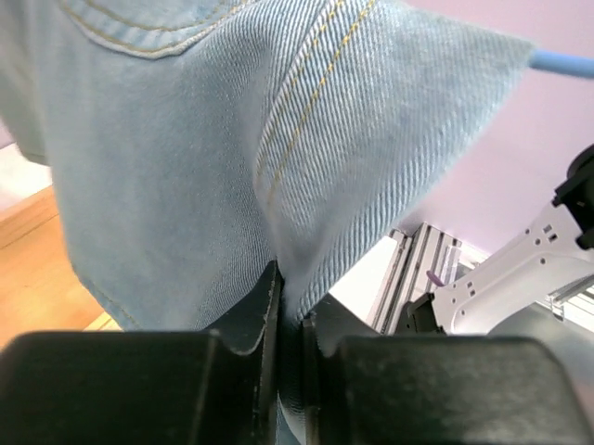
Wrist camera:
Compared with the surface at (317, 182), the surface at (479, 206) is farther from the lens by 23.2 in.
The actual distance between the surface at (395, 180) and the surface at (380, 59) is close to 1.4 in.
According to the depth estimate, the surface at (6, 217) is 19.9 in from the camera.
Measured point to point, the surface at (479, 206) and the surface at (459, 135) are 26.8 in apart.
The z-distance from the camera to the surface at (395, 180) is 3.8 in.
